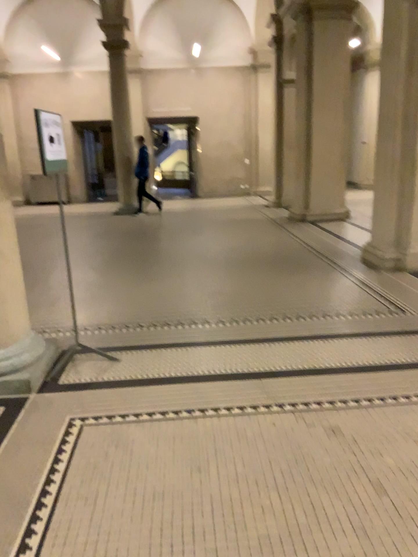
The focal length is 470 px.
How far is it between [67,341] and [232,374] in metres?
1.53

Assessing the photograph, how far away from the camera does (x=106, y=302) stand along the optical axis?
4.96 meters

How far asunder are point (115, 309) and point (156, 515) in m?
2.91

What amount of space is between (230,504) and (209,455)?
1.24 ft

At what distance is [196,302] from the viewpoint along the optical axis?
4938 millimetres

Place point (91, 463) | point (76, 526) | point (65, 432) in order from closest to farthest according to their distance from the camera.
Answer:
1. point (76, 526)
2. point (91, 463)
3. point (65, 432)

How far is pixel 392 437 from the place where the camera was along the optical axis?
2.55m

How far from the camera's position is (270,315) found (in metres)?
4.53

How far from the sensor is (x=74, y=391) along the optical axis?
3.14m

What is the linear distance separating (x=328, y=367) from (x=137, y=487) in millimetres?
1721

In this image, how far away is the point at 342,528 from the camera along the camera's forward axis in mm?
1942

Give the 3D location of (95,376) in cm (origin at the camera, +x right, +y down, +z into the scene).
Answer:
(-81, 75, 335)

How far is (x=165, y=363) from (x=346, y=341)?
150cm

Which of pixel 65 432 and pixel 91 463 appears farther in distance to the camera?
pixel 65 432

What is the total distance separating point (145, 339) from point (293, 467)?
2017mm

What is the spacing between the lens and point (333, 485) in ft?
7.19

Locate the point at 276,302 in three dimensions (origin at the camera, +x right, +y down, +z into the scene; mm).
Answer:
(716, 315, 4875)

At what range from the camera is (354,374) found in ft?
10.8

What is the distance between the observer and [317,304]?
4.77 metres

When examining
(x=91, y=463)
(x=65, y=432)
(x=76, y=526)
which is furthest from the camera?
(x=65, y=432)

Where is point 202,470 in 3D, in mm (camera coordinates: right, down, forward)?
(-28, 989, 2330)
